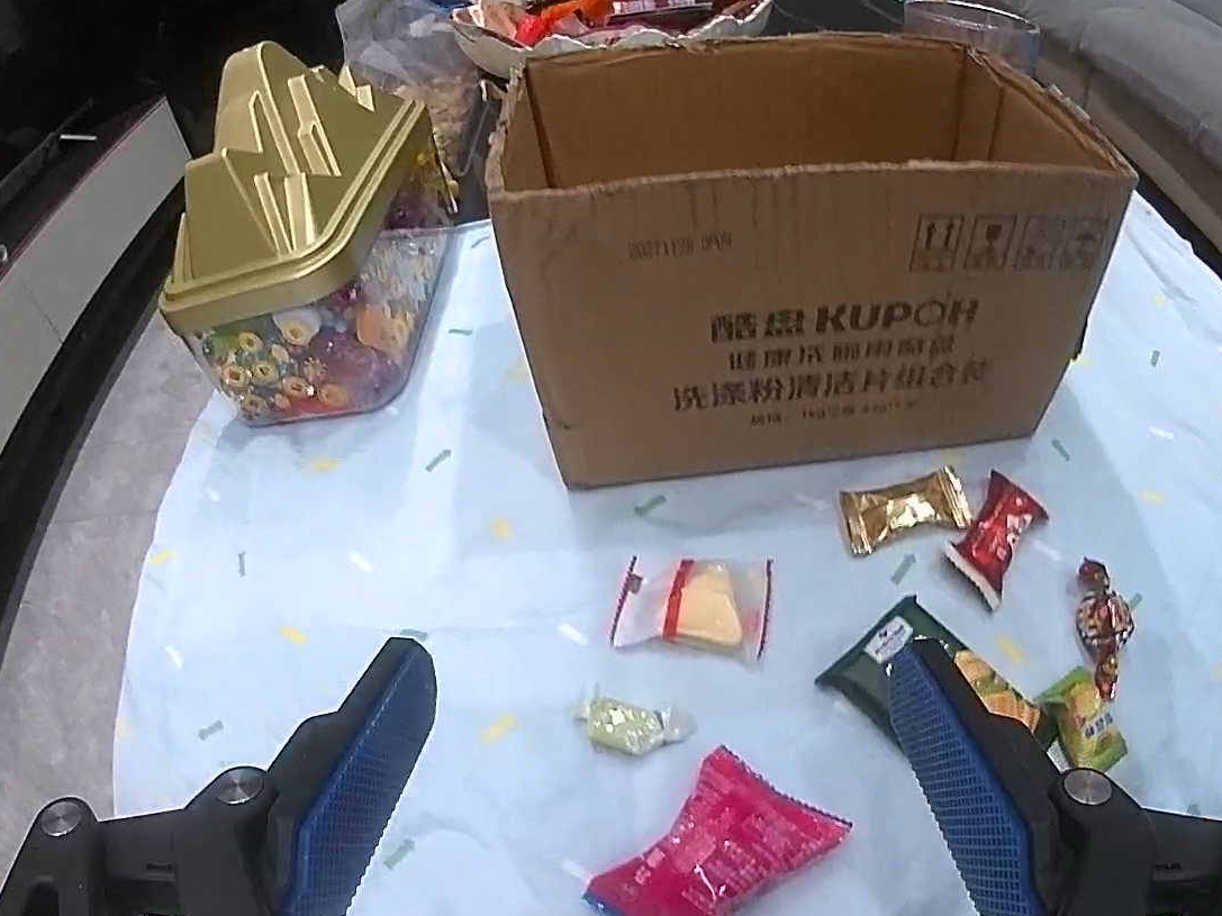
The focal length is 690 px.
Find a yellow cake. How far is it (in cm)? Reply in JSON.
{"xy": [694, 606], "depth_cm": 26.6}
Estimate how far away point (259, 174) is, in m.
0.274
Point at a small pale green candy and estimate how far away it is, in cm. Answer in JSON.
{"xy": [632, 726], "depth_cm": 24.0}
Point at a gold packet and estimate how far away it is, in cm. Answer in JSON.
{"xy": [904, 510], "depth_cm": 28.6}
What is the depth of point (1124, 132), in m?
1.003
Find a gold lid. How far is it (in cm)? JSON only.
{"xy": [300, 263], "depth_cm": 28.5}
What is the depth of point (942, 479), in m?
0.296
